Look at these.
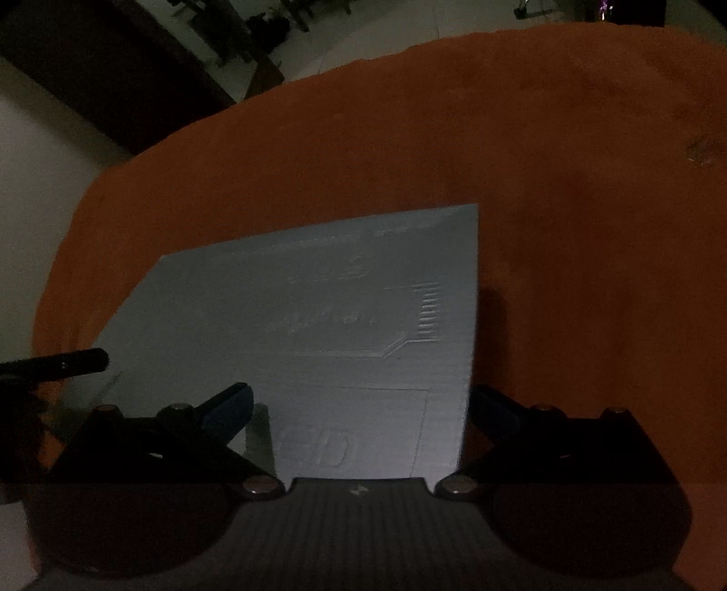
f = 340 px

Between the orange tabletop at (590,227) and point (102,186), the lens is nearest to the orange tabletop at (590,227).
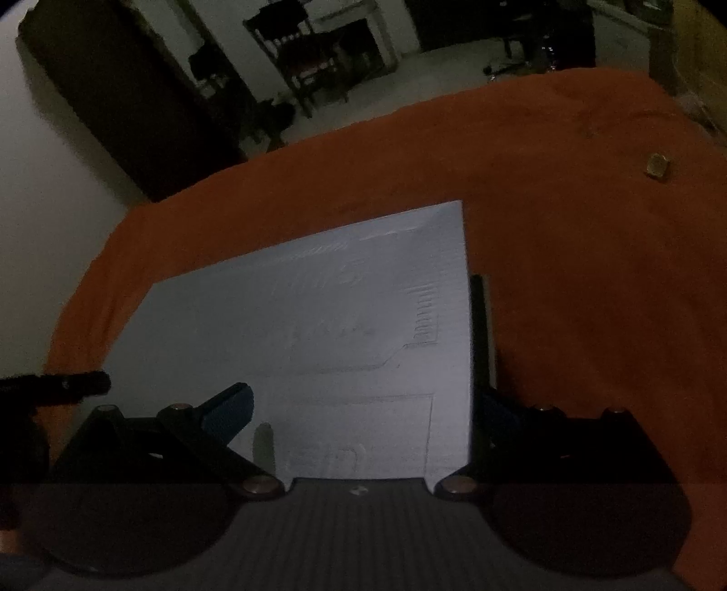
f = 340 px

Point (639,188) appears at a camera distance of 0.353 m.
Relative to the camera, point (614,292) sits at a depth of 0.308 m.
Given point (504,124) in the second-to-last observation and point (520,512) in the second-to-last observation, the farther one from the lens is point (504,124) in the second-to-last observation.
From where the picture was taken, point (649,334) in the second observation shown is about 0.266 m away.
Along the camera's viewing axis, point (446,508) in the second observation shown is 0.054 m out.
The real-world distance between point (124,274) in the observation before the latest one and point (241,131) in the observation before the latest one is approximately 0.431 m.
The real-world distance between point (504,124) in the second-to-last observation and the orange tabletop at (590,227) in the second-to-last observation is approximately 0.185 m.
